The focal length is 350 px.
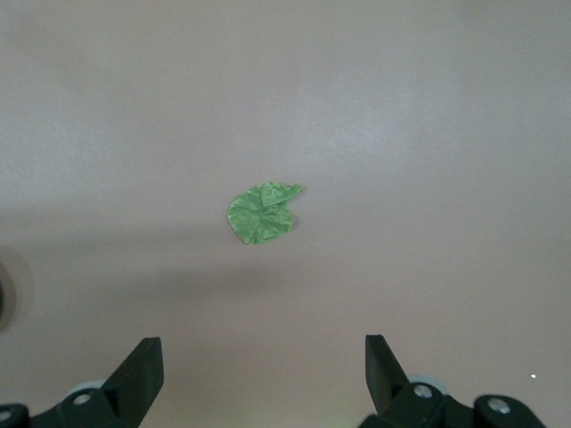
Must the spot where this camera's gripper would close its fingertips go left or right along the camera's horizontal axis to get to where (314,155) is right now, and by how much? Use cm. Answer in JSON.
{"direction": "right", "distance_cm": 5.7}

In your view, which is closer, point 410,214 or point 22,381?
point 410,214

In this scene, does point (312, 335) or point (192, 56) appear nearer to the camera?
point (192, 56)

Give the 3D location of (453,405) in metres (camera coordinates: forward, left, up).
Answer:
(0.104, -0.050, -0.058)

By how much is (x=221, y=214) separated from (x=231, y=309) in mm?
182

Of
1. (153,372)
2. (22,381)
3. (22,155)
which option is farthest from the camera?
(22,381)

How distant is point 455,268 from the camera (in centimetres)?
62.5

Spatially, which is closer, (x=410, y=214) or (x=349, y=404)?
(x=410, y=214)

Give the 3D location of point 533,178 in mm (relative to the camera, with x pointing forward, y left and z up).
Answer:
(598, -429, 64)

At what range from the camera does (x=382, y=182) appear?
0.608 meters

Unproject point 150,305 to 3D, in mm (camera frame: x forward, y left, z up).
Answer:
(652, 261, -171)

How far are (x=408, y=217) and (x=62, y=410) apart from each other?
23.20 inches

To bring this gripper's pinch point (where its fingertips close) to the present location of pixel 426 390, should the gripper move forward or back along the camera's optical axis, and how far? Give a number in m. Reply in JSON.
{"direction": "back", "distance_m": 0.061}

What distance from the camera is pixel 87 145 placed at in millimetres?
614

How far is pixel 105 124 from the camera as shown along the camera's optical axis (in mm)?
608

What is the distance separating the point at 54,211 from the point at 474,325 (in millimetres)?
806

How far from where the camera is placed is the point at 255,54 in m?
0.585

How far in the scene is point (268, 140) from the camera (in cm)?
60.4

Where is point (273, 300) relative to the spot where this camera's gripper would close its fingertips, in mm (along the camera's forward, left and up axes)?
(480, 16, -100)

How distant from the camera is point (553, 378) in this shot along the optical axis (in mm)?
647

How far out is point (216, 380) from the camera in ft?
2.196

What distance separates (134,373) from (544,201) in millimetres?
704

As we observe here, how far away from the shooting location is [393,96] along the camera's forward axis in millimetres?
587

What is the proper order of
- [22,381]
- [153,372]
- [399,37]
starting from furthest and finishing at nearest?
[22,381] > [399,37] > [153,372]

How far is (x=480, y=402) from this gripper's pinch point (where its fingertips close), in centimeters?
9.4

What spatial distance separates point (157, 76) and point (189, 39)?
3.28 inches

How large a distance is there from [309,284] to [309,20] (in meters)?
0.459
